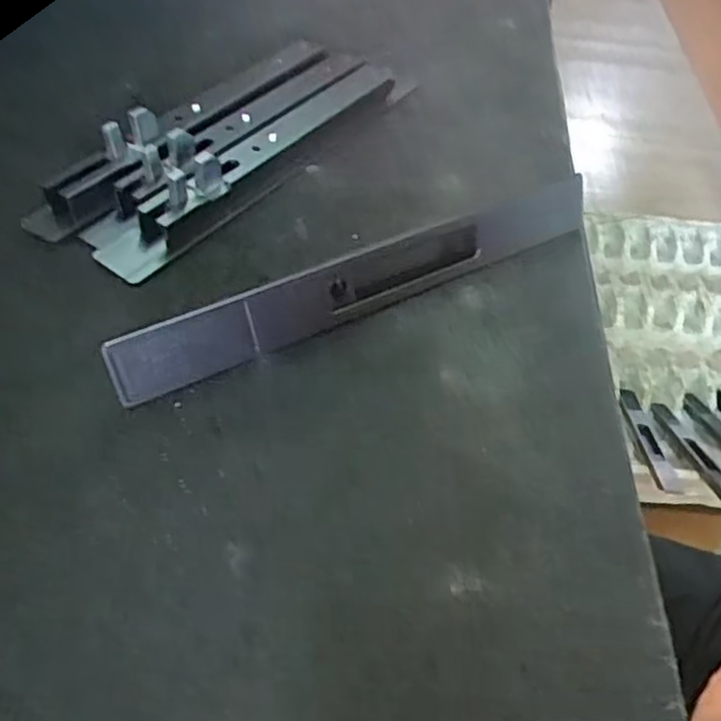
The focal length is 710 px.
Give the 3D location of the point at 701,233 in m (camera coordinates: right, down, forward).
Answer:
(0.579, -0.215, 1.212)

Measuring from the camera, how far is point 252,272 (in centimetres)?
30.5

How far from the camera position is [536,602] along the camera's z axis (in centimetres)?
21.8

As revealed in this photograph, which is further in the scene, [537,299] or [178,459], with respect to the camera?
[537,299]

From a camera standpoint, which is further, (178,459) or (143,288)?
(143,288)

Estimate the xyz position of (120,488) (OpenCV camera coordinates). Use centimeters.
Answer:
(-8.0, 4.2, 23.7)

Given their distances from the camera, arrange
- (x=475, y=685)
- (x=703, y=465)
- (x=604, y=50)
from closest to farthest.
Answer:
1. (x=475, y=685)
2. (x=703, y=465)
3. (x=604, y=50)

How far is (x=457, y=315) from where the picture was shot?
296mm

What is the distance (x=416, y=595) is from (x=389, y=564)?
1.3 centimetres

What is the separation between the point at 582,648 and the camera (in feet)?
0.685

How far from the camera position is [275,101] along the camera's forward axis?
36.0cm

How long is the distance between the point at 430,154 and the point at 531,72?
0.103 m

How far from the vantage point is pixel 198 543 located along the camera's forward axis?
0.739 ft

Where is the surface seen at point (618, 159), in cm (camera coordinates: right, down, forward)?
(60.7, -47.2, 168.0)

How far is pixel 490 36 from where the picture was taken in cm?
43.7

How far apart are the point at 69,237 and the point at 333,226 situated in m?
0.117

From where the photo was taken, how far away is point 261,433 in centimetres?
25.4

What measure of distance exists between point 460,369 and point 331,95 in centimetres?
18.5

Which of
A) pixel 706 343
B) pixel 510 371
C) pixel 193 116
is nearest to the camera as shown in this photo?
pixel 510 371

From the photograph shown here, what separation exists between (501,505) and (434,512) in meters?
0.023

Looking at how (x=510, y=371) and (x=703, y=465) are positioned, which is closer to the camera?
(x=510, y=371)

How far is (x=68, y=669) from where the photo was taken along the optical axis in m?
0.200

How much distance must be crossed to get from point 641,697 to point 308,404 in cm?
14.0
